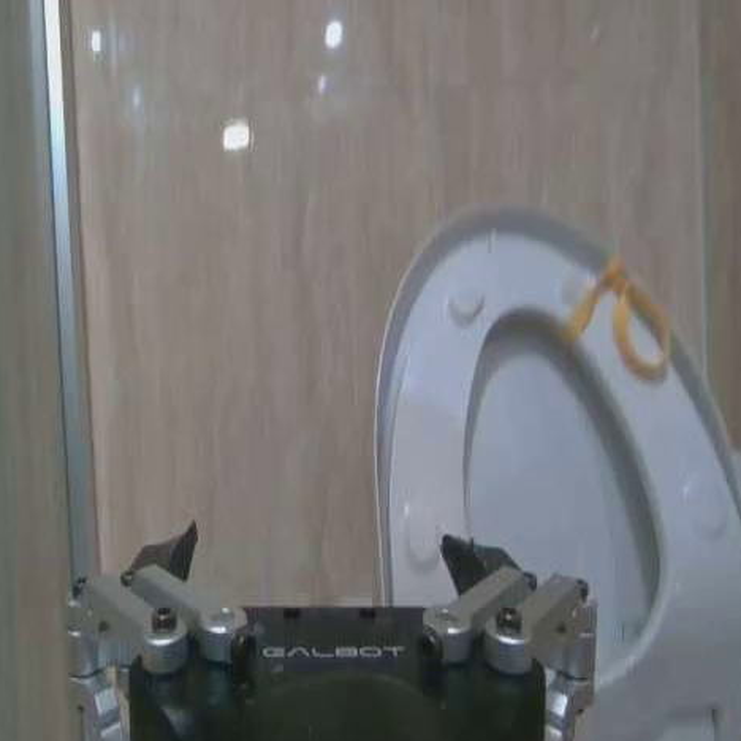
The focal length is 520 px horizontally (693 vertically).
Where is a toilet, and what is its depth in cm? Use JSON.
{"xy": [526, 442], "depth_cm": 60.2}
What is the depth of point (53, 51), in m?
0.778
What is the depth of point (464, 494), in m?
0.544
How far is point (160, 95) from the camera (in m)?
0.834
